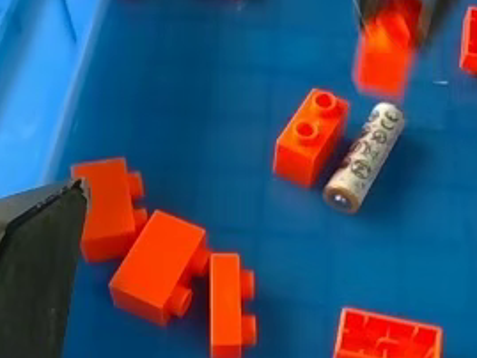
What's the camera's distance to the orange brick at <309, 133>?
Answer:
~241 millimeters
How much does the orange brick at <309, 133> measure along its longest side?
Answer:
~35 millimeters
